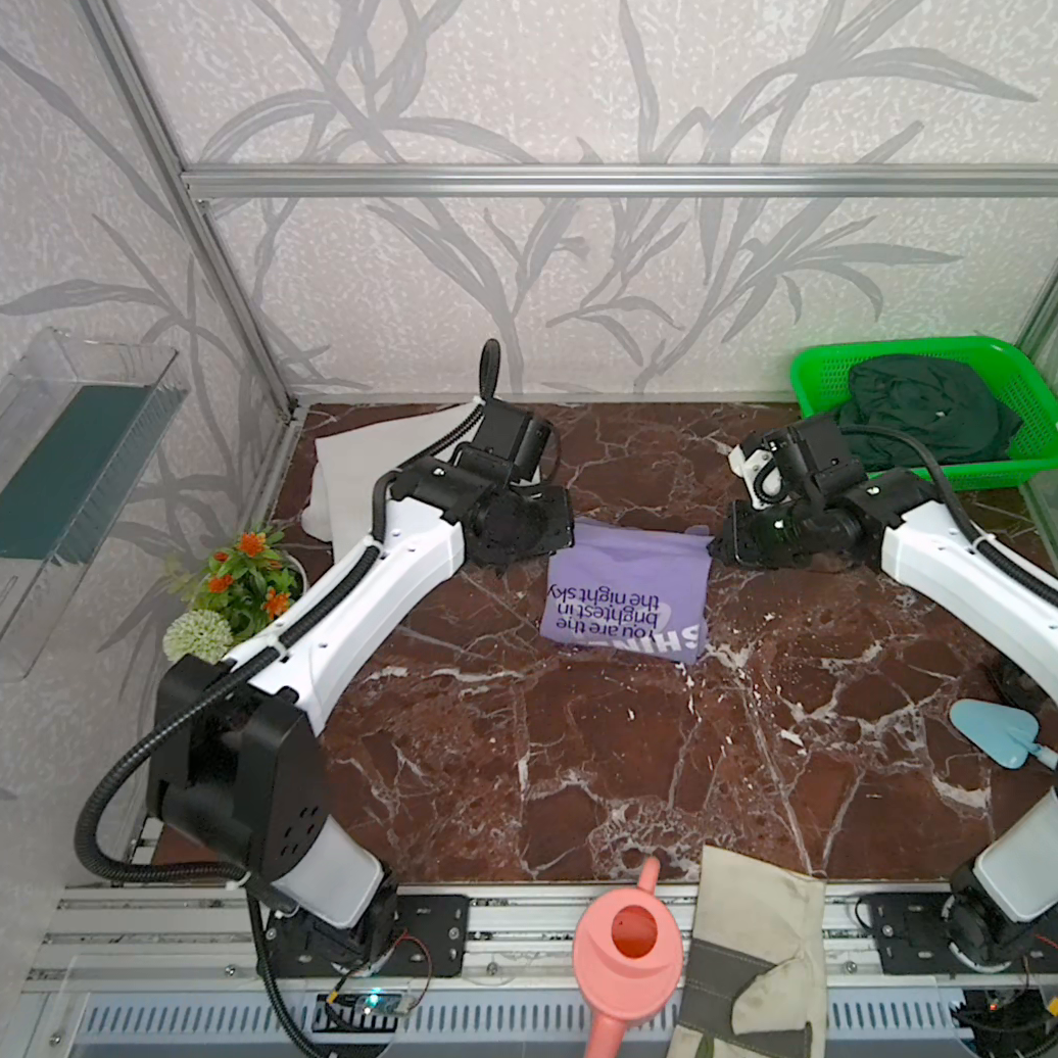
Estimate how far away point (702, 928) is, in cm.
75.4
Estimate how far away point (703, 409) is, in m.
1.228
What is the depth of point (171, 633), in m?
0.795
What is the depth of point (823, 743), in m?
0.879
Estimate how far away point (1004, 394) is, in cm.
119.3
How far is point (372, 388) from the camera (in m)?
1.274
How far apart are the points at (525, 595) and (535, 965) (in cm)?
41.8
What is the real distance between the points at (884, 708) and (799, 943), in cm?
29.1
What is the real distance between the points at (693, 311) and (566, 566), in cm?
49.7
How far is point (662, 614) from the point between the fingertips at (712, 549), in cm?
10.3
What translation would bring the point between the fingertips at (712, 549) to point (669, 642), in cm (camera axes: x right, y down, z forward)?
-4.6, 11.7, 4.4
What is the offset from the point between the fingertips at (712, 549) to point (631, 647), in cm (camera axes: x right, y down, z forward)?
-9.1, 12.5, 5.4
